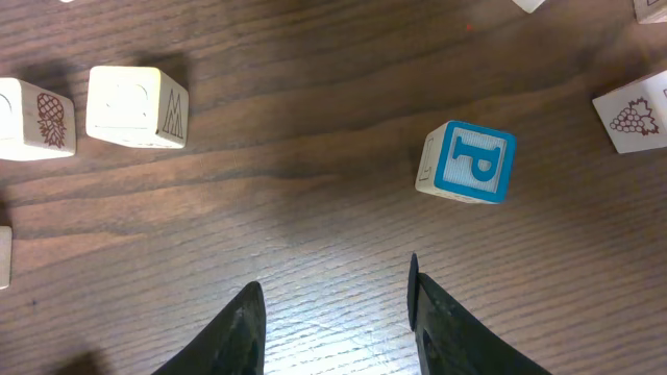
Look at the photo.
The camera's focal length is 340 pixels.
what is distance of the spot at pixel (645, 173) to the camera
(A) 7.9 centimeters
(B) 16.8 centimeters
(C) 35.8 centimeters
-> B
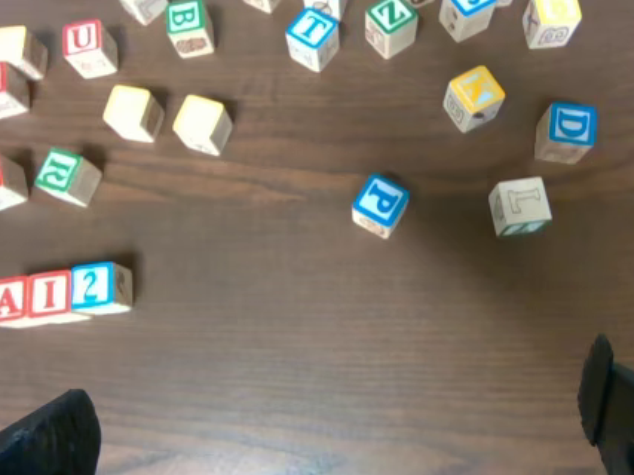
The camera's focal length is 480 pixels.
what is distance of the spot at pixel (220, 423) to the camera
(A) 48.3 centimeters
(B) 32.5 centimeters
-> B
